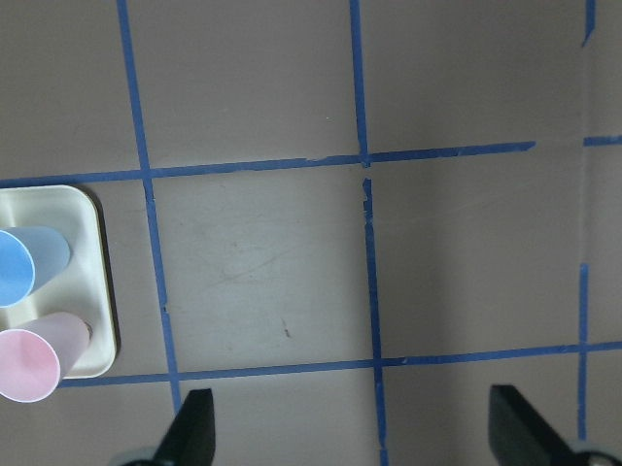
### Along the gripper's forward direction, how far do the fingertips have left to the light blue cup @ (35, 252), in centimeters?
Still 27.1cm.

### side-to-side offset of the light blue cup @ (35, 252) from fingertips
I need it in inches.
Maybe 11.1in to the left.

